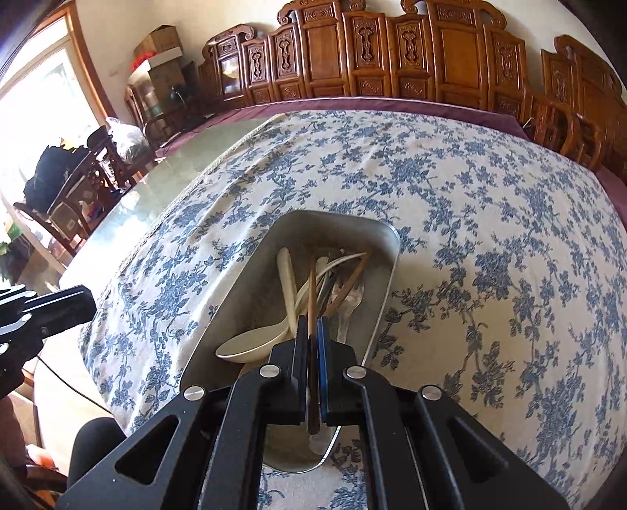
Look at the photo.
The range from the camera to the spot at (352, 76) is ninety-five centimetres.
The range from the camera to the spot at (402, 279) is twenty-three centimetres.
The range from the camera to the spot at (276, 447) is fifteen centimetres.
